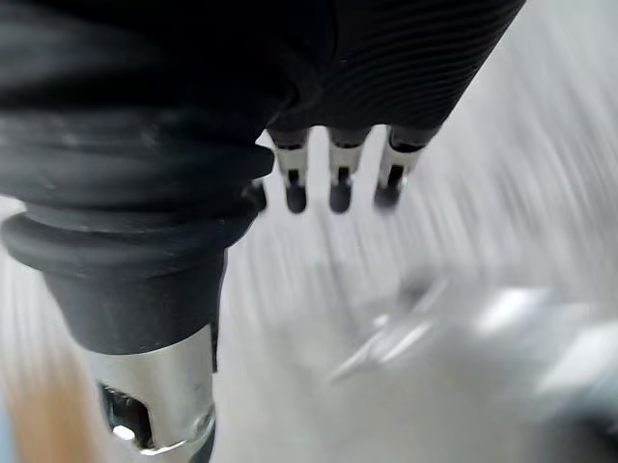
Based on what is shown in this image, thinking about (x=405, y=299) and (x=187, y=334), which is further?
(x=405, y=299)

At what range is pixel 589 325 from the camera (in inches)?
18.30

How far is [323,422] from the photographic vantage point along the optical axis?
66.3 centimetres

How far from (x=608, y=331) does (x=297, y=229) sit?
559mm

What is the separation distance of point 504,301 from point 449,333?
109 millimetres

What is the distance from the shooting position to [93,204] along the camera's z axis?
5.2 centimetres

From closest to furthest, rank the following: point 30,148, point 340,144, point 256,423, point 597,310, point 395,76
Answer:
1. point 30,148
2. point 395,76
3. point 340,144
4. point 597,310
5. point 256,423

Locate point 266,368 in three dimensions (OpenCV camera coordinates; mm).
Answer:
(-85, 305, 706)

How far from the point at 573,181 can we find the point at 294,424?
0.730m

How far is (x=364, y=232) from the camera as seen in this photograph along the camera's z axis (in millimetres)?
586

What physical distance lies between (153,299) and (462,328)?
1.941 ft

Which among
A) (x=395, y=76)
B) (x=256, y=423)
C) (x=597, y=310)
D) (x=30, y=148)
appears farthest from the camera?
(x=256, y=423)

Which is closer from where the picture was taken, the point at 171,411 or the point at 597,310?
the point at 171,411

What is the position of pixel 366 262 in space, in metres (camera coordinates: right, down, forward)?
(0.132, 0.040, 0.589)

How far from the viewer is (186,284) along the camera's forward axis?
0.221ft

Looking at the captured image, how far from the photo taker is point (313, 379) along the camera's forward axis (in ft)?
2.167

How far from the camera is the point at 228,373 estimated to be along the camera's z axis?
2.462ft

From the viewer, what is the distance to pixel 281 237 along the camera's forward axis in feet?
2.155

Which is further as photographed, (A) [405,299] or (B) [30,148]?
(A) [405,299]

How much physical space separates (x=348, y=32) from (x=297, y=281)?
0.609 metres

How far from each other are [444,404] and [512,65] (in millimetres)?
614

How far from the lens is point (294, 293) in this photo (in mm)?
656

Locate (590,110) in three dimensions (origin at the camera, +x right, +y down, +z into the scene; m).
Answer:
(0.447, -0.206, 0.441)
